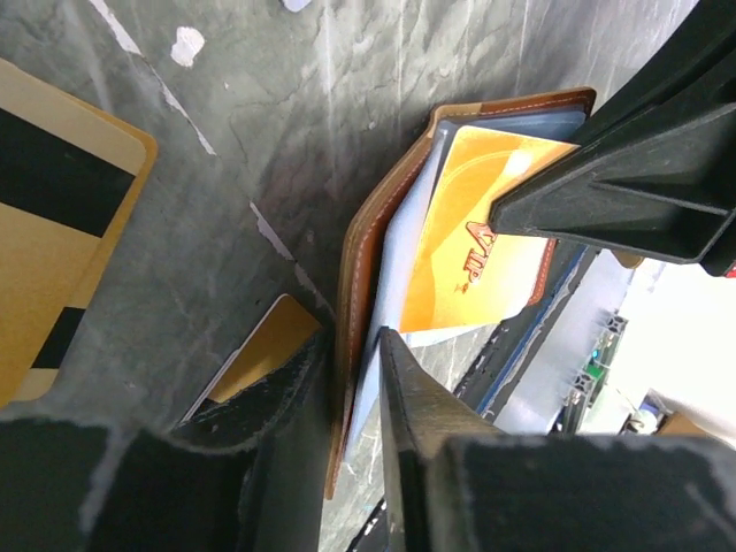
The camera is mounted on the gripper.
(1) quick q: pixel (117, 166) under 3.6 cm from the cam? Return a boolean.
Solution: false
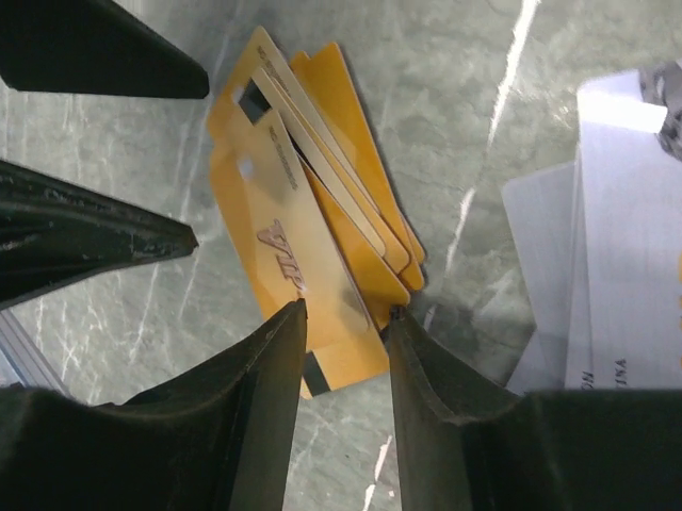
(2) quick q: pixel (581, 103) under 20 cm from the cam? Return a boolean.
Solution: true
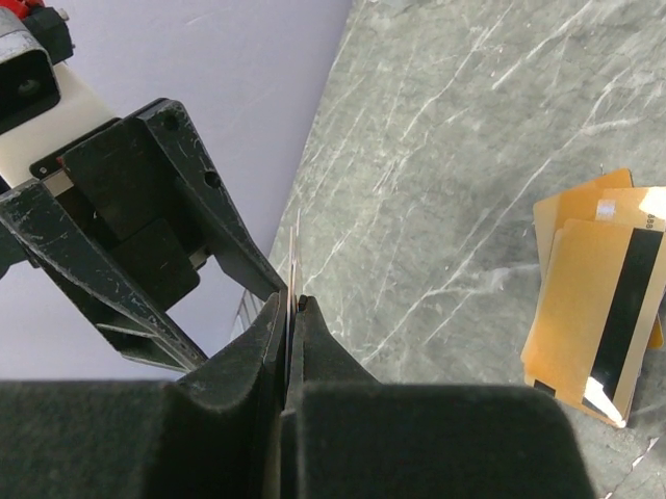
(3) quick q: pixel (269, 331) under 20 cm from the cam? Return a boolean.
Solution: true
